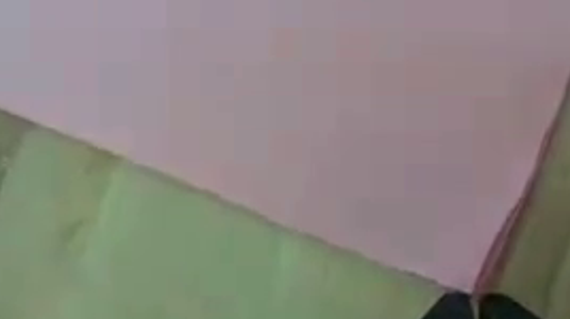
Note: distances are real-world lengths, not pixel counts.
Report the point-to-point distance between pixel (447,177) and pixel (383,75). Reply in plain English.
I'd say 0.8 in.
Taking depth into account, what's the distance between pixel (334,273) and pixel (145,147)? Reply in plain English.
Around 1.7 in, point to point.
Quick check: how far is pixel (183,22) from pixel (271,277)? Reply in plain English.
It comes to 1.9 in.
Depth reading at pixel (183,22)? Reply in plain English.
That's 5.2 in.
distance camera pixel (334,273)
Reply in plain English.
Its depth is about 4.5 in.
Is pixel (447,177) or pixel (145,147) the nearer one? Reply in plain English.
Pixel (447,177) is in front.
